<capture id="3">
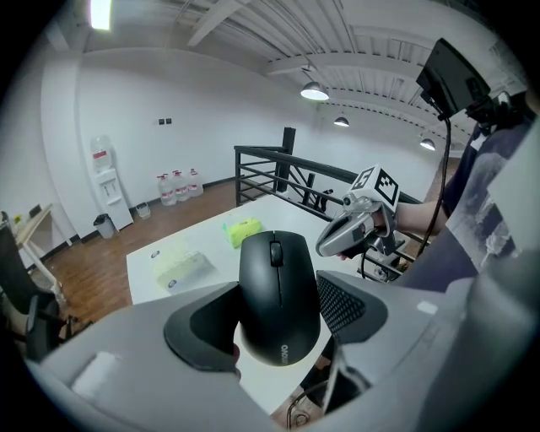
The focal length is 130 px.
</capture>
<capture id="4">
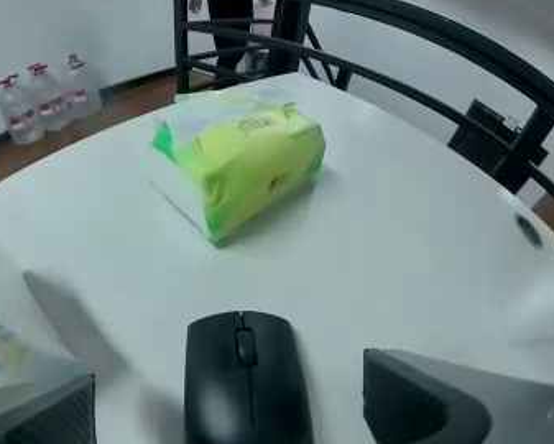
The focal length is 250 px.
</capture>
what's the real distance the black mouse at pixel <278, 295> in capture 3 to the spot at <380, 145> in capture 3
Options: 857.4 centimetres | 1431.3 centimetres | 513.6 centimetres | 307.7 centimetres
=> 513.6 centimetres
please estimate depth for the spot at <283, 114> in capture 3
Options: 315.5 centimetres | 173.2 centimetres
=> 315.5 centimetres
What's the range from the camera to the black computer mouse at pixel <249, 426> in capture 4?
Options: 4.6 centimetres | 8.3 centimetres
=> 8.3 centimetres
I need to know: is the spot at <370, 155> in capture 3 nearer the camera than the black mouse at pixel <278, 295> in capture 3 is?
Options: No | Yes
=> No
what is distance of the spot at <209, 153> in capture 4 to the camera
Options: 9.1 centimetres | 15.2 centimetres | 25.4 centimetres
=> 15.2 centimetres
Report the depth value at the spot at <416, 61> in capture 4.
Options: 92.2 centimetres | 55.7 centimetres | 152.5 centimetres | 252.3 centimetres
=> 252.3 centimetres
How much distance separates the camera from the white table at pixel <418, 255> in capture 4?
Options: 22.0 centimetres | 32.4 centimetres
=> 22.0 centimetres
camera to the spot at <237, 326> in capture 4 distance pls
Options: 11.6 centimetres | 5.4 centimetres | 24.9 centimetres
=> 11.6 centimetres
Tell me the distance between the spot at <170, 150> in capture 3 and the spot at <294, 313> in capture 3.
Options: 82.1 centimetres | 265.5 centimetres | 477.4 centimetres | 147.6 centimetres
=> 265.5 centimetres
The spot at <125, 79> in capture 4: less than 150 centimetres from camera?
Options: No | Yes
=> No
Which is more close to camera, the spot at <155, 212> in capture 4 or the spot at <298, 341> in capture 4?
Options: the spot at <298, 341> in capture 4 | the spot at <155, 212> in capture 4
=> the spot at <298, 341> in capture 4
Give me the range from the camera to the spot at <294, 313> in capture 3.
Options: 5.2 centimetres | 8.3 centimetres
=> 8.3 centimetres
